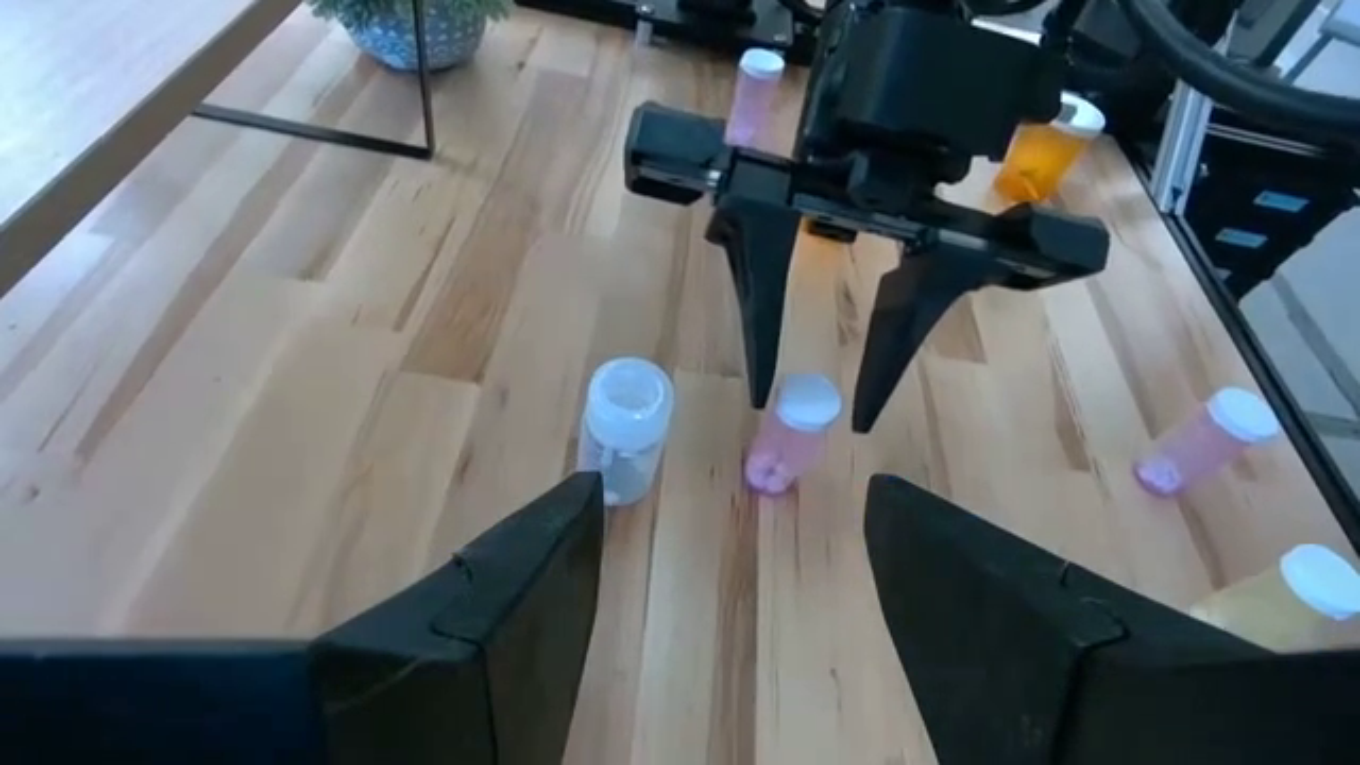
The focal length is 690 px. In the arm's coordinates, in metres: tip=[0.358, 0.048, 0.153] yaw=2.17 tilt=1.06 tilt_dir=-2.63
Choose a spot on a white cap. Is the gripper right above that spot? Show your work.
White cap: at (810, 396)
Going straight down, the gripper lands at: (632, 760)
Error right in the image: about 0.057 m
Error up in the image: about 0.119 m
Image right, in the arm's axes = (cos(yaw), sin(yaw)) = (cos(2.17), sin(2.17)) = (-0.564, 0.826)
Image up, in the arm's axes = (-sin(yaw), cos(yaw)) = (-0.826, -0.564)
Move = error right * image right + error up * image up = 0.057 * (-0.564, 0.826) + 0.119 * (-0.826, -0.564) = (-0.130, -0.020) m
New position = tip + move = (0.358, 0.048) + (-0.130, -0.020) = (0.228, 0.028) m
Distance to move = sqrt((-0.130)^2 + (-0.020)^2) = 0.132 m
Lined up (within 0.02 m)? 0.132 >= 0.02, so no
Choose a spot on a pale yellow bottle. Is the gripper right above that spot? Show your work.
Pale yellow bottle: at (1282, 608)
Going straight down, the gripper lands at: (632, 760)
Error right in the image: about 0.255 m
Error up in the image: about 0.055 m
Image right, in the arm's axes = (cos(yaw), sin(yaw)) = (cos(2.17), sin(2.17)) = (-0.564, 0.826)
Image up, in the arm's axes = (-sin(yaw), cos(yaw)) = (-0.826, -0.564)
Move = error right * image right + error up * image up = 0.255 * (-0.564, 0.826) + 0.055 * (-0.826, -0.564) = (-0.189, 0.180) m
New position = tip + move = (0.358, 0.048) + (-0.189, 0.180) = (0.169, 0.228) m
Distance to move = sqrt((-0.189)^2 + 0.180^2) = 0.261 m
Lined up (within 0.02 m)? 0.261 >= 0.02, so no
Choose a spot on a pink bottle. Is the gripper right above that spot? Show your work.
Pink bottle: at (1235, 423)
Going straight down, the gripper lands at: (632, 760)
Error right in the image: about 0.266 m
Error up in the image: about 0.137 m
Image right, in the arm's axes = (cos(yaw), sin(yaw)) = (cos(2.17), sin(2.17)) = (-0.564, 0.826)
Image up, in the arm's axes = (-sin(yaw), cos(yaw)) = (-0.826, -0.564)
Move = error right * image right + error up * image up = 0.266 * (-0.564, 0.826) + 0.137 * (-0.826, -0.564) = (-0.263, 0.142) m
New position = tip + move = (0.358, 0.048) + (-0.263, 0.142) = (0.095, 0.190) m
Distance to move = sqrt((-0.263)^2 + 0.142^2) = 0.299 m
Lined up (within 0.02 m)? 0.299 >= 0.02, so no
